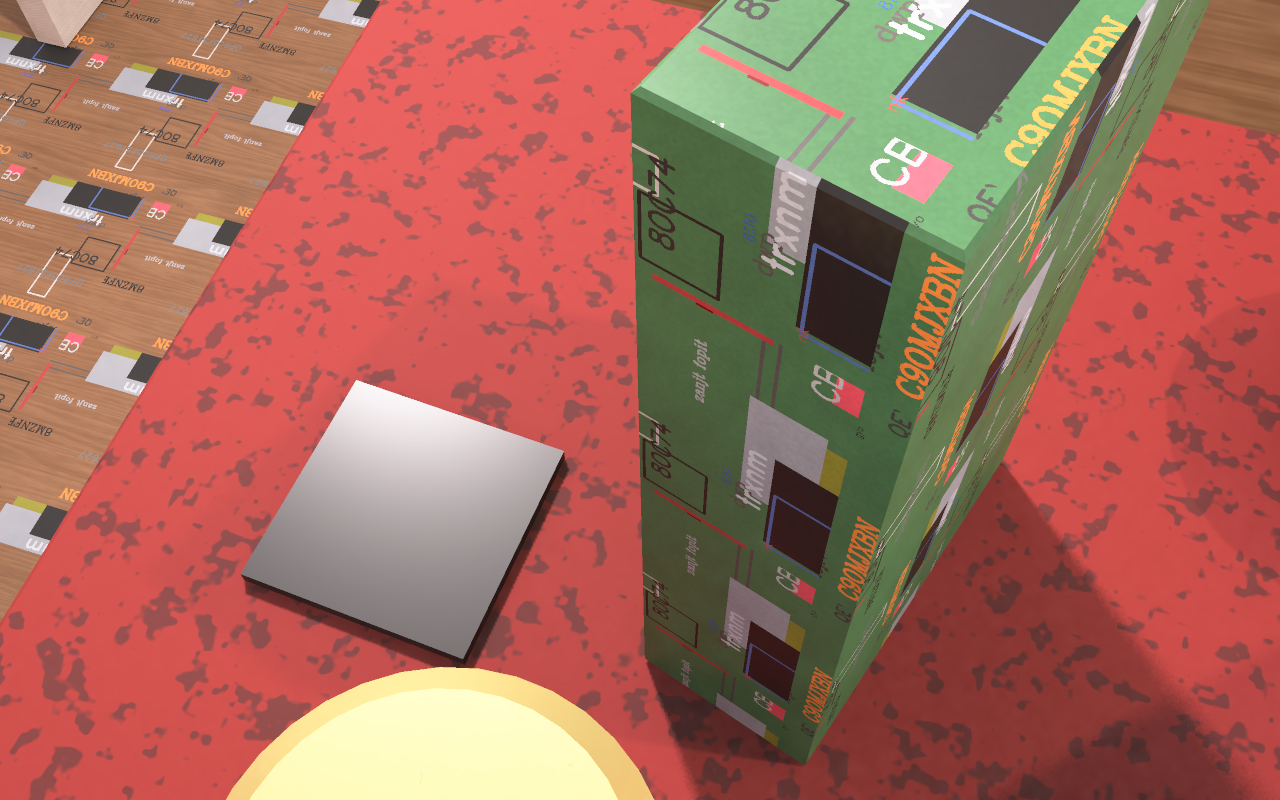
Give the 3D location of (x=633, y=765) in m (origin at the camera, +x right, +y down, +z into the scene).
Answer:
(-0.001, 0.041, 0.150)

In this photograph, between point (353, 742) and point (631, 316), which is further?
point (631, 316)

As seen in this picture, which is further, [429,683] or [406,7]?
[406,7]

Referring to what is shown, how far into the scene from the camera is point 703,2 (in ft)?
2.390

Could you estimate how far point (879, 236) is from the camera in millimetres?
138

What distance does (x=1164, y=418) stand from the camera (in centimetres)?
32.4

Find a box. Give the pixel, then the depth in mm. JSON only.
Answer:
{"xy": [856, 306], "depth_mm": 149}

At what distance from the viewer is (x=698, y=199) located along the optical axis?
15.3 cm

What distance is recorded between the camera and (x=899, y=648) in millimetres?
294

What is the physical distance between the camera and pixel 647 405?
0.200 metres

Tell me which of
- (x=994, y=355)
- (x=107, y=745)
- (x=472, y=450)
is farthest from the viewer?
(x=472, y=450)

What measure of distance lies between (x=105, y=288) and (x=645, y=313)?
1.339m

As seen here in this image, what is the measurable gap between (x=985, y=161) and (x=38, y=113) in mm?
1594

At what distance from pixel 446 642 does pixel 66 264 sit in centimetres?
126.7

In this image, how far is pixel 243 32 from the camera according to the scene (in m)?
1.590

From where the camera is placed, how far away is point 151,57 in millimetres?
1570

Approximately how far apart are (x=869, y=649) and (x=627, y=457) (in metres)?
0.080

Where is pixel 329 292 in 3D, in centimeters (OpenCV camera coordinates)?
(-8.1, -2.8, 34.8)
